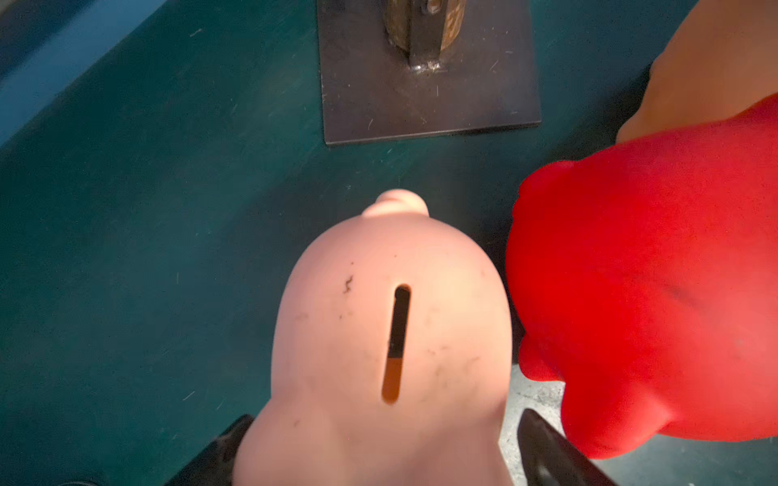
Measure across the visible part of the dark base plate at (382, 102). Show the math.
Actual size ≈ 14.3 cm
Opposite edges: (321, 72), (534, 59)
Apparent size = √((534 - 321)² + (72 - 59)²) = 213 px
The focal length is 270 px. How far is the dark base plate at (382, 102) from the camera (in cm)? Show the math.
Depth = focal length × actual size / apparent size = 270 × 14.3 / 213 = 18.1 cm
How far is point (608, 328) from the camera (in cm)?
9.5
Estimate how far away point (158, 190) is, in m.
0.190
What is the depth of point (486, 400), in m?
0.080
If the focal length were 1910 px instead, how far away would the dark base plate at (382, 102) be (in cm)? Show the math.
Depth = focal length × actual size / apparent size = 1910 × 14.3 / 213 = 128.2 cm
